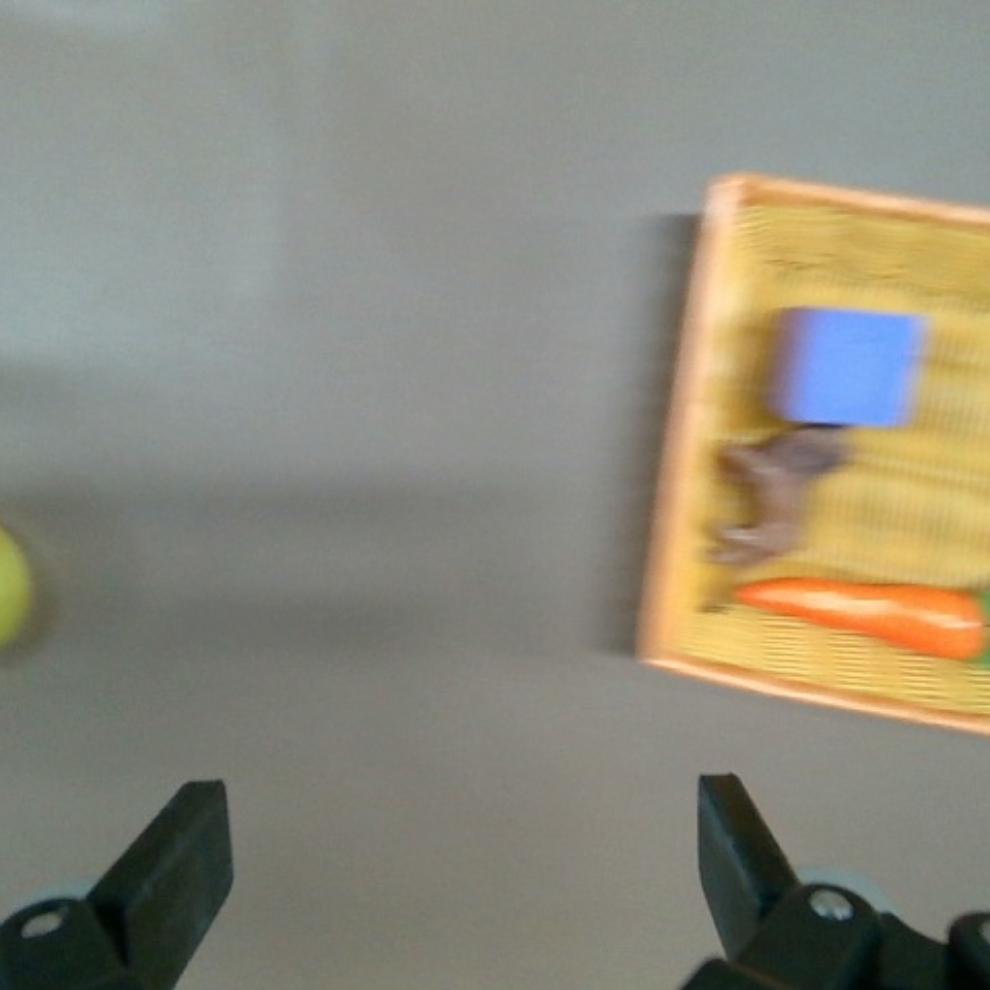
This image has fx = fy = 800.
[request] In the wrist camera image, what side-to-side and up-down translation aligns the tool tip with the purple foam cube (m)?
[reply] 0.194 m to the right, 0.103 m up
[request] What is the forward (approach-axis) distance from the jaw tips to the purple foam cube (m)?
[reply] 0.286 m
